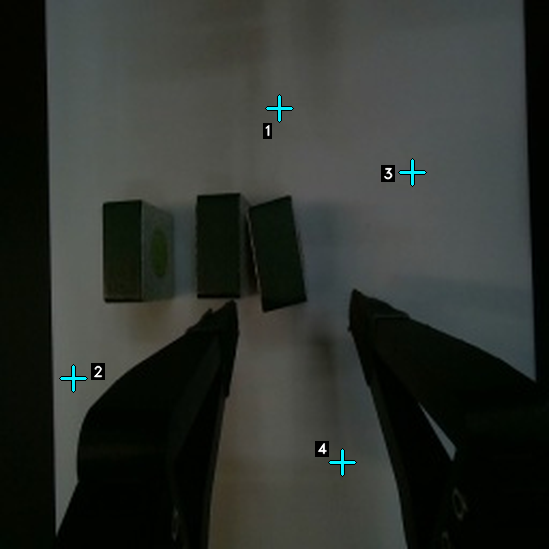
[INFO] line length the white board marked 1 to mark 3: 74 mm
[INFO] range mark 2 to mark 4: 156 mm
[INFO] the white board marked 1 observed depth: 181 mm
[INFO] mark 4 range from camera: 176 mm
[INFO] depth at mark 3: 172 mm
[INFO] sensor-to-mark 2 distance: 194 mm
